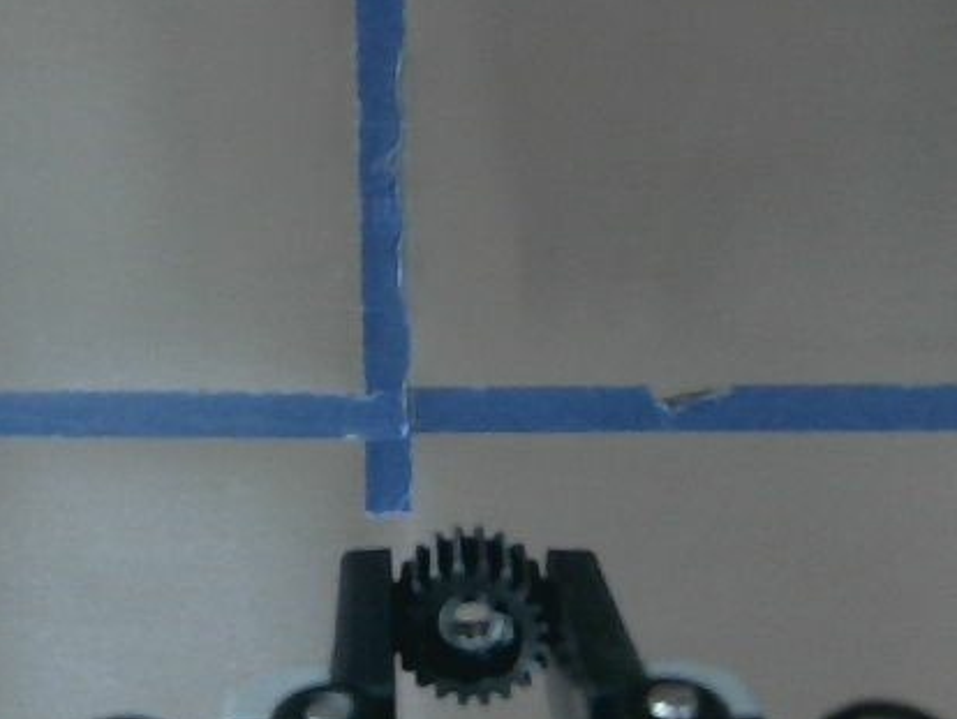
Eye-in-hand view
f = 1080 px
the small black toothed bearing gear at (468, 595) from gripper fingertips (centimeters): 1.2
